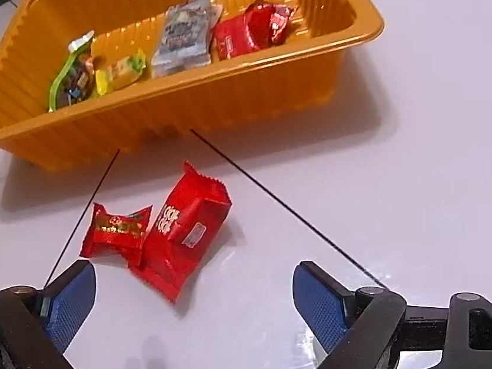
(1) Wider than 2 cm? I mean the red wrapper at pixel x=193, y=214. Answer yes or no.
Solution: Yes
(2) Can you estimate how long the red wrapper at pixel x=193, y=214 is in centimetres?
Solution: About 6.4 cm
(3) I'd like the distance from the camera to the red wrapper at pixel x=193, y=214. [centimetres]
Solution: About 21.6 cm
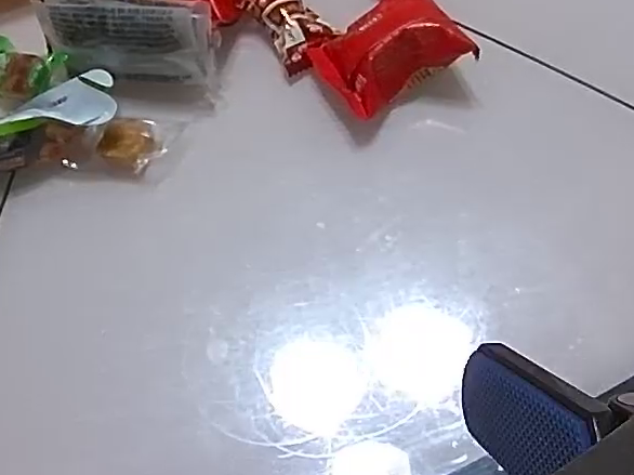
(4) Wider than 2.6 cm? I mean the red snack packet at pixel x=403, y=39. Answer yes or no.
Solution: Yes
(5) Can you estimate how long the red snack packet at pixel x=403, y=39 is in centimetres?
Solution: About 6.0 cm
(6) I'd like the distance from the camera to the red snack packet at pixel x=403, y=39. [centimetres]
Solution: About 33.2 cm
